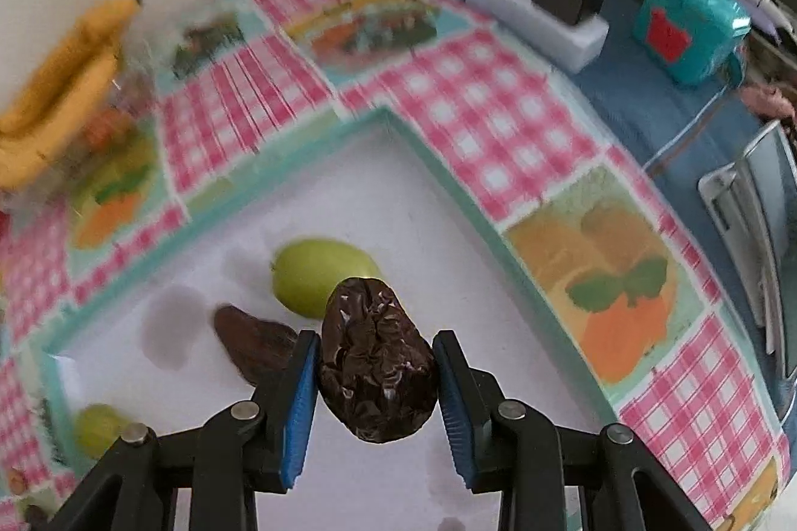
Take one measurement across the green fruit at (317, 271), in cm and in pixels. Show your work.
Real span ≈ 4.4 cm
Edge pixels: (277, 299), (355, 246)
Span in pixels = √((355 - 277)² + (299 - 246)²) = 94 px
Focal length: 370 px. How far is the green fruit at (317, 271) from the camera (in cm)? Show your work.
Distance from the camera = focal length · real span / span in pixels = 370 · 4.4 / 94 = 17.3 cm
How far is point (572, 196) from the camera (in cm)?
19.1
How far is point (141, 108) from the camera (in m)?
0.259
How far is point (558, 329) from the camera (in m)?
0.146
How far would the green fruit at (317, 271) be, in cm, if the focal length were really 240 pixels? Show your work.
Distance from the camera = focal length · real span / span in pixels = 240 · 4.4 / 94 = 11.2 cm
